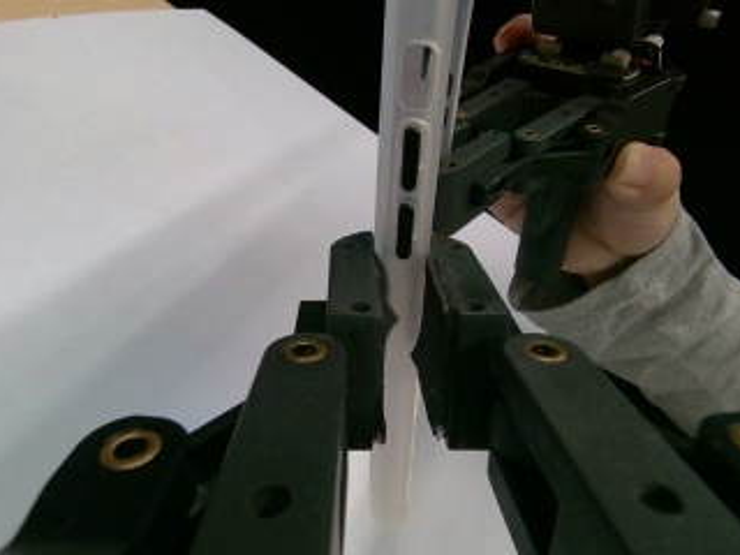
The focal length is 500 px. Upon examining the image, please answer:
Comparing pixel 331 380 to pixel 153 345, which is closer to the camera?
pixel 331 380

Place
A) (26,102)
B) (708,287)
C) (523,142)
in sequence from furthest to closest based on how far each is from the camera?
(26,102) → (708,287) → (523,142)

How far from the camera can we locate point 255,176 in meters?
0.400

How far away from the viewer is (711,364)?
0.296 meters

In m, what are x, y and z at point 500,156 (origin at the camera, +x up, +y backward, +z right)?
(0.041, -0.169, 0.044)

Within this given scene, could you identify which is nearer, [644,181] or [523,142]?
[523,142]

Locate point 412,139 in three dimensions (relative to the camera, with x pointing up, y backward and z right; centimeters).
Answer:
(2.5, -9.3, 0.8)

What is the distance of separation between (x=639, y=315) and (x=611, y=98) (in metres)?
0.141

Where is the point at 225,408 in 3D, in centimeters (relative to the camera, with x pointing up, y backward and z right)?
(-6.7, -25.7, -7.4)

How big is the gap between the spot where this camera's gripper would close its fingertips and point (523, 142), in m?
0.088

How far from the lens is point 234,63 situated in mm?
505

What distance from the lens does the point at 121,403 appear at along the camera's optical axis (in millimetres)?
233

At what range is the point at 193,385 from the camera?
0.843ft

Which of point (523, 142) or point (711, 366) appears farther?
point (711, 366)

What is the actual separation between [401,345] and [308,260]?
253mm

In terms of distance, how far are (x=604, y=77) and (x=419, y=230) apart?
0.463 ft

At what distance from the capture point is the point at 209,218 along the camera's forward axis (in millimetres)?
342

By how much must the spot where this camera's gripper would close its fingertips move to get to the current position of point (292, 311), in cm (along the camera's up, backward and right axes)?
(-2.0, -21.3, -5.9)

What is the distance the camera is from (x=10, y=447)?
200mm

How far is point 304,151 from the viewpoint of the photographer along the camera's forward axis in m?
0.460

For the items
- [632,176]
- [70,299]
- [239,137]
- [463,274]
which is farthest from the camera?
[239,137]

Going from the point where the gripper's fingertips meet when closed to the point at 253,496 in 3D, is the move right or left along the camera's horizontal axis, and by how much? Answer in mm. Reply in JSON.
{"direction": "left", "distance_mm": 21}

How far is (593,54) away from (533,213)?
0.227 feet

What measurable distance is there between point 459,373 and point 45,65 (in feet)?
1.346

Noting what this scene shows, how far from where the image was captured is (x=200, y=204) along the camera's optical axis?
347mm

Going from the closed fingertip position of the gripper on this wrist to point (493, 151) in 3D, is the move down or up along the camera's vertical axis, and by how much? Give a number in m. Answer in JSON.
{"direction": "up", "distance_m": 0.043}

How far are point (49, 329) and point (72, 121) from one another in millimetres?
172
